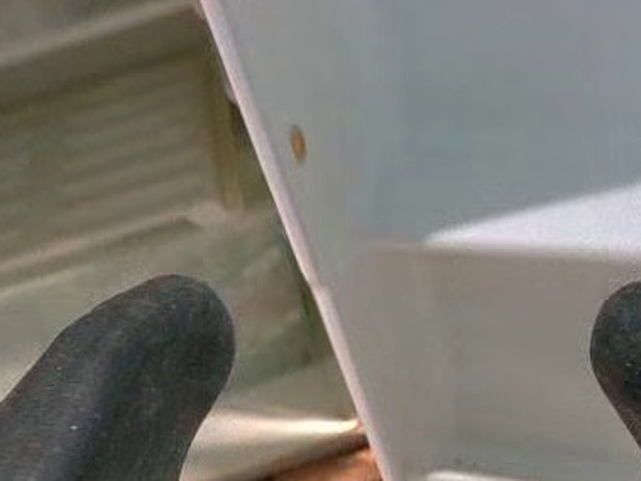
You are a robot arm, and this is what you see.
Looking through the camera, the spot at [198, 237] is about 58 centimeters away.
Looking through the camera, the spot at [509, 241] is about 28 centimeters away.
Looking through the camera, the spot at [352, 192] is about 31 centimeters away.
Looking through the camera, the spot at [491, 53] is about 30 centimeters away.
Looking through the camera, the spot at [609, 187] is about 29 centimeters away.
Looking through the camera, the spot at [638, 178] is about 29 centimeters away.
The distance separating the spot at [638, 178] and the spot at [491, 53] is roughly 8 centimeters.
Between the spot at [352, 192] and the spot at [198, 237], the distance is 29 centimeters.
